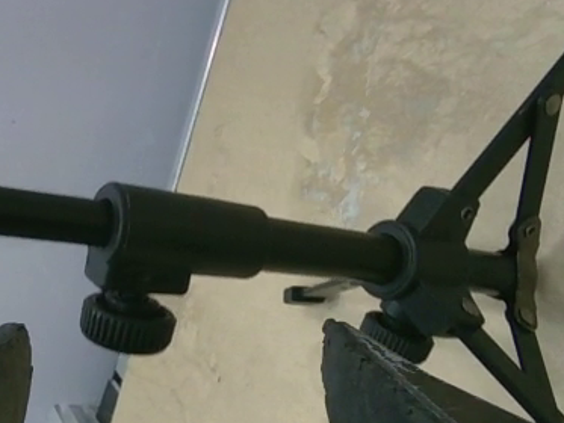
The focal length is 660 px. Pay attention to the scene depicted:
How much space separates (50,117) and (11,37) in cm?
5.8

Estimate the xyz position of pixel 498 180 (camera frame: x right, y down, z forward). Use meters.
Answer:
(0.076, -0.011, 0.252)

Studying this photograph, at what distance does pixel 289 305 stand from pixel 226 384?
6.7 centimetres

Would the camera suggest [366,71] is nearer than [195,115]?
Yes

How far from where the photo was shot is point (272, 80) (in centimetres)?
36.7

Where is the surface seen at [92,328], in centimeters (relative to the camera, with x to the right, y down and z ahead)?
(-4.2, 2.6, 14.1)

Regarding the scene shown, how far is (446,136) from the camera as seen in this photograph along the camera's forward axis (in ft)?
0.89

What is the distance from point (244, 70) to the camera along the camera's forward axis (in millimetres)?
390

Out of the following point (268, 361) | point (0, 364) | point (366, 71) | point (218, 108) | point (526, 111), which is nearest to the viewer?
point (0, 364)

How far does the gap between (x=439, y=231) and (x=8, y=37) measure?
0.32 meters

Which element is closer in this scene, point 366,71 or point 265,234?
point 265,234

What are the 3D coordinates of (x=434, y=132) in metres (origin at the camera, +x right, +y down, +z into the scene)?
(0.059, -0.031, 0.278)

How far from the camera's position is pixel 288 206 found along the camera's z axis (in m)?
0.34

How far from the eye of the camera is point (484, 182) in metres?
0.20

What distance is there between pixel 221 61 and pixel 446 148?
185 millimetres

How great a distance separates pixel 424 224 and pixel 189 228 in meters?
0.08

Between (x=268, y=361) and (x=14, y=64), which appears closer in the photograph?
(x=268, y=361)

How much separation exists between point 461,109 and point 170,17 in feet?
0.84

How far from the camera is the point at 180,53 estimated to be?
0.47m

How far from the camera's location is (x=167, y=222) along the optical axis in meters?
0.14

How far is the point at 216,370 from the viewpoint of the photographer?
369 millimetres

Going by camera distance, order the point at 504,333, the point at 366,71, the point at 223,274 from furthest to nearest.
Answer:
the point at 366,71, the point at 504,333, the point at 223,274

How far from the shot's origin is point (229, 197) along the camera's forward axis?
0.38 meters
